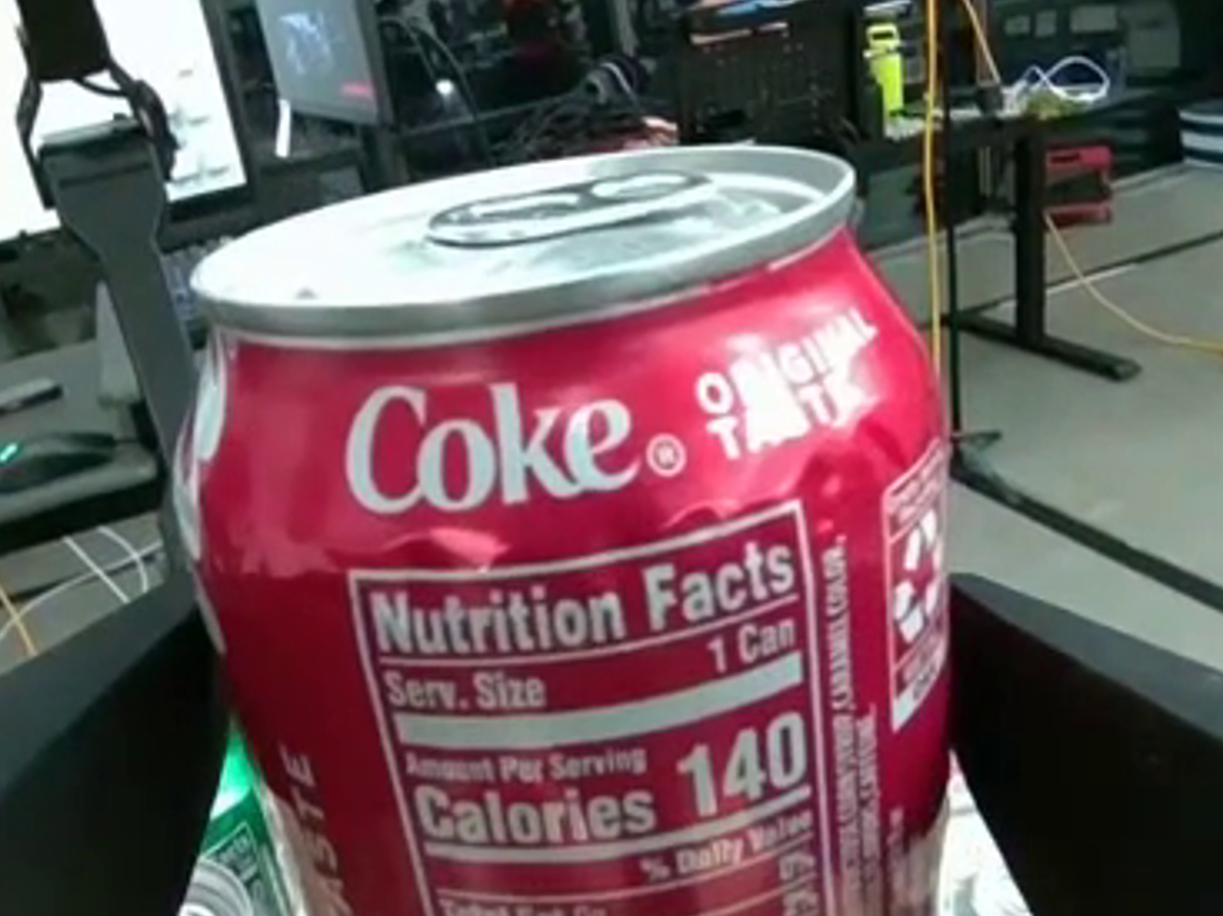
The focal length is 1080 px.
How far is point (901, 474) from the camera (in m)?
0.07
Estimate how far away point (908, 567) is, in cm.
7.6
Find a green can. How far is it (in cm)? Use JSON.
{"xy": [238, 837], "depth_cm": 20.7}
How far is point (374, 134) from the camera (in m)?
1.17
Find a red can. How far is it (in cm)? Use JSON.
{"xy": [564, 474], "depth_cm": 6.6}
